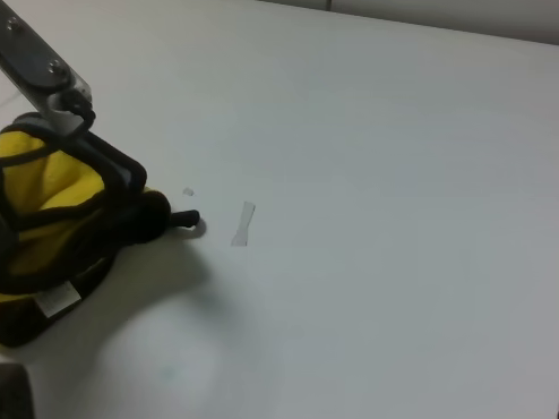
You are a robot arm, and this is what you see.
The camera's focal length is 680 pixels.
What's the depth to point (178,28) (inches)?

approx. 24.3 inches

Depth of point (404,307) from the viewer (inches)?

approx. 16.4 inches

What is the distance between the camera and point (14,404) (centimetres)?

approx. 10.8 centimetres

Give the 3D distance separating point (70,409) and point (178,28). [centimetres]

approx. 37.0 centimetres

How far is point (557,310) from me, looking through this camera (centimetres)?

approx. 42.0 centimetres

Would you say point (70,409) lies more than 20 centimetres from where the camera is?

yes

